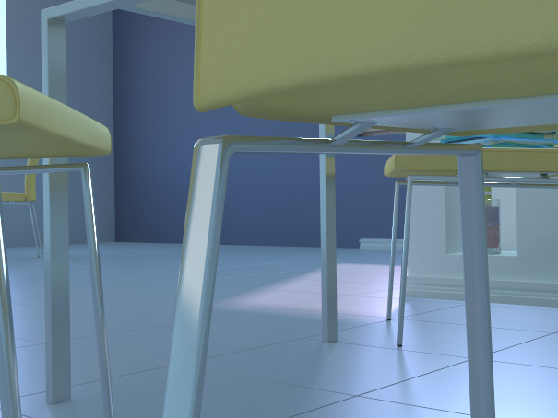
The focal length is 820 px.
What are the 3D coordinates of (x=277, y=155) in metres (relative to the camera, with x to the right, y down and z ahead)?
(-0.01, -0.37, 5.67)

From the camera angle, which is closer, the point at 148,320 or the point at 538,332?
the point at 538,332

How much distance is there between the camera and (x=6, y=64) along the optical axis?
611cm

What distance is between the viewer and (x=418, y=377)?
128 centimetres

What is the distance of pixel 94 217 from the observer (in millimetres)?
1016

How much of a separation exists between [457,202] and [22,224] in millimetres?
4538

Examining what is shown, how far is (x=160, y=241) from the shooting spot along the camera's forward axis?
6475 mm

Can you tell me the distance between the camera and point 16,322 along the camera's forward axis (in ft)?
6.53

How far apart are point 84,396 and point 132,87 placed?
5.71m

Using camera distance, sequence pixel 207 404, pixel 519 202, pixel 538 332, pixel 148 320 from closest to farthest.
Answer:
pixel 207 404, pixel 538 332, pixel 148 320, pixel 519 202

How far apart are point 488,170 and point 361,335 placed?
1.43ft

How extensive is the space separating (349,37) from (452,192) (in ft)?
6.64

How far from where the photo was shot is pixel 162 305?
230 centimetres

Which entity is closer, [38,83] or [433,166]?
[433,166]

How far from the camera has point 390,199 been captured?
506 cm

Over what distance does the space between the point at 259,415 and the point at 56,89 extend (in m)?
0.53

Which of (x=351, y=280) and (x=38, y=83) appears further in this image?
(x=38, y=83)

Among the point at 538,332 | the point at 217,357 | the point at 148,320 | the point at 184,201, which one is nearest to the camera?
the point at 217,357

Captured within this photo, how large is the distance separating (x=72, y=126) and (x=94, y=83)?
6.10m

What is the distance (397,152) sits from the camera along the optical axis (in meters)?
0.65

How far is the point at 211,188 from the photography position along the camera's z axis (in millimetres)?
477

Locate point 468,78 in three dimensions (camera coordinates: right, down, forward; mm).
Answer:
(94, -65, 403)

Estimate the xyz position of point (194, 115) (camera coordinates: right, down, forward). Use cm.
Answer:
(-64, -71, 621)
